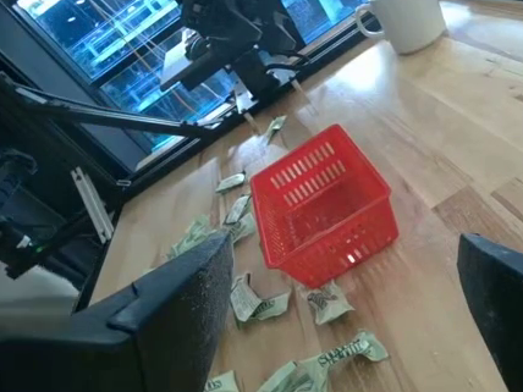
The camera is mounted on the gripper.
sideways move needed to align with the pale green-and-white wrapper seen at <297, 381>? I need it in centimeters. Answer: 2.2 centimeters left
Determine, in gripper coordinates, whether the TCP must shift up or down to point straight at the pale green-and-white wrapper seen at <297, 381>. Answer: down
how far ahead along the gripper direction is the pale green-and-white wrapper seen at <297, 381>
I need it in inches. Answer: 4.7 inches
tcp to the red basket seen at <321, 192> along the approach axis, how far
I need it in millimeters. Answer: 309 millimeters
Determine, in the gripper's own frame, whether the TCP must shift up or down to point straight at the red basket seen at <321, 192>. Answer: down
